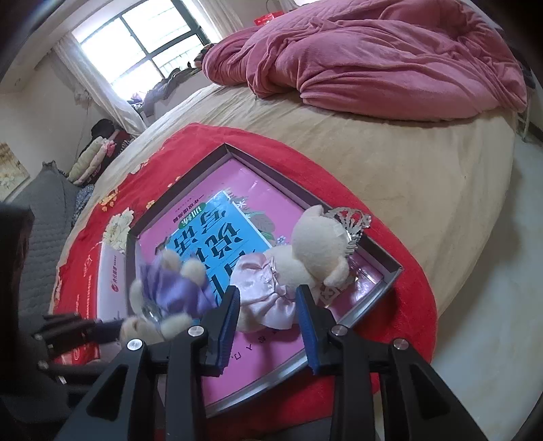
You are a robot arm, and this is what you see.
- Depth estimate for the pink-dress bear at x=298, y=268, please.
- ~5.1 inches
- Quick check: how far is the silver tiara at x=353, y=220 from the pink-dress bear at x=298, y=268?
- ~1.8 inches
- How much is the distance from the spot at x=439, y=207 to the spot at x=298, y=350?
- ~7.1 inches
- i need the depth for the spot at x=224, y=273
- ~7.8 inches
- How much distance separates the camera from the silver tiara at x=353, y=220?
- ~4.8 inches
- Depth to the spot at x=247, y=364, please.
- ~5.5 inches
- i need the depth for the spot at x=298, y=350
- ~5.2 inches
- quick check: the spot at x=306, y=108 or the spot at x=289, y=256 closer to cam?
- The spot at x=289, y=256
